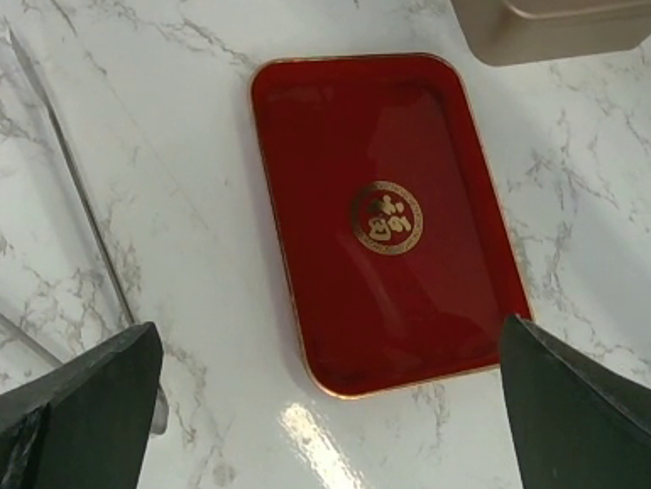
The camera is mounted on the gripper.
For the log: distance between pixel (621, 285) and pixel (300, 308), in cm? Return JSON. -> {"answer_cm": 25.8}
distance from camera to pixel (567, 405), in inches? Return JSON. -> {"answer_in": 4.1}
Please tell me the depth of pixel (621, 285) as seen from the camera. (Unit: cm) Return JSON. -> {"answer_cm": 51.0}
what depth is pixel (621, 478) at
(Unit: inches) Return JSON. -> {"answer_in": 3.3}
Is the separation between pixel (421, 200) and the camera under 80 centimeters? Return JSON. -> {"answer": true}
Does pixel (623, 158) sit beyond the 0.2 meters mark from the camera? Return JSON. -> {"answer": true}
